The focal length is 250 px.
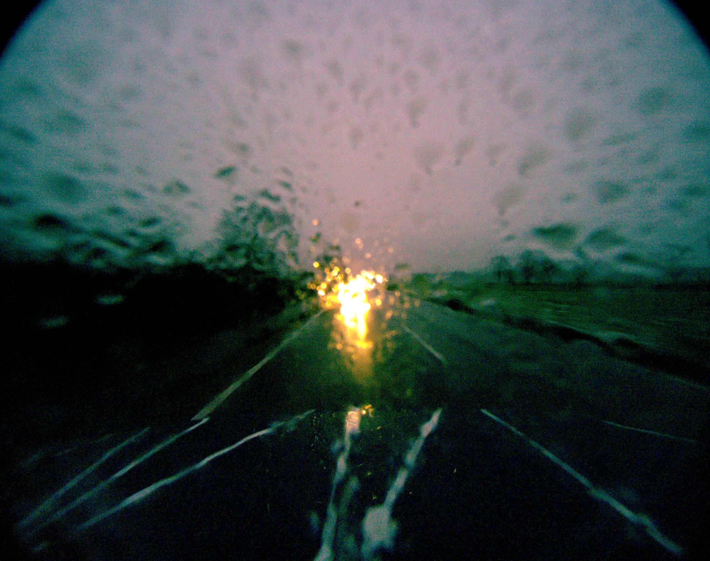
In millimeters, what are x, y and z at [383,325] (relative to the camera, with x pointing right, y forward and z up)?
(1006, 9218, -1542)

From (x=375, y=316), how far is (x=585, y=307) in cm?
2202

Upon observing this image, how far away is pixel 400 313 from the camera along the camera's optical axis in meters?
12.3

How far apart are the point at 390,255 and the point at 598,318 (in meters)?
20.1

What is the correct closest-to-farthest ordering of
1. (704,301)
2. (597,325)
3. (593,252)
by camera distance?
(593,252) < (597,325) < (704,301)

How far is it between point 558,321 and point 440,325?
1055 cm

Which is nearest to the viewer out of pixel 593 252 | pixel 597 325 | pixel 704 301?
pixel 593 252

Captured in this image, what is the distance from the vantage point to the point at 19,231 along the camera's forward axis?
825 inches

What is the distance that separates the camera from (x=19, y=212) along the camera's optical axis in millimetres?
21222

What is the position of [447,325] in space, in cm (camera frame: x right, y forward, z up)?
(340, 932, -157)

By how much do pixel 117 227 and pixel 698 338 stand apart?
74.0 feet

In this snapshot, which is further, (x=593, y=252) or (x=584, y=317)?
(x=584, y=317)

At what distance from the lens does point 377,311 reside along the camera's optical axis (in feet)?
43.6

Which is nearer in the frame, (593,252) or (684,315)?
(593,252)

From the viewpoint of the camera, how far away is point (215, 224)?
23396mm

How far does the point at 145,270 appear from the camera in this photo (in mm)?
23431

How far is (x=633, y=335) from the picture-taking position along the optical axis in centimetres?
1115

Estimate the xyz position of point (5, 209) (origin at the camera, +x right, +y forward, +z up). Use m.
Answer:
(-28.88, 20.51, 6.08)

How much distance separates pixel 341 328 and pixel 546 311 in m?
18.5

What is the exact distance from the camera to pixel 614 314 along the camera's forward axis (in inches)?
705

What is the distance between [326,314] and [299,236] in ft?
47.5

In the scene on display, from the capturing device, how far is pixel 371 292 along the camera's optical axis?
3185 centimetres

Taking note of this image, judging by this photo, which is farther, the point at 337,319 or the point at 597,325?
the point at 597,325
